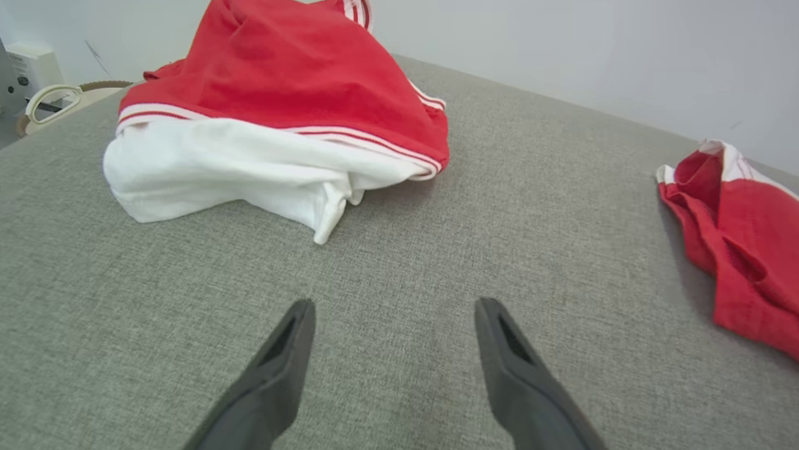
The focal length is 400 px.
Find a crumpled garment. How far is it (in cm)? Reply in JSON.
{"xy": [274, 86], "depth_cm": 19.2}
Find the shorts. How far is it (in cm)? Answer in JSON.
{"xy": [795, 283], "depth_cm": 17.3}
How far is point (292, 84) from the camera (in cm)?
19.4
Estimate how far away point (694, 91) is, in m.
0.51
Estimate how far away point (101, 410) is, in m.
0.13
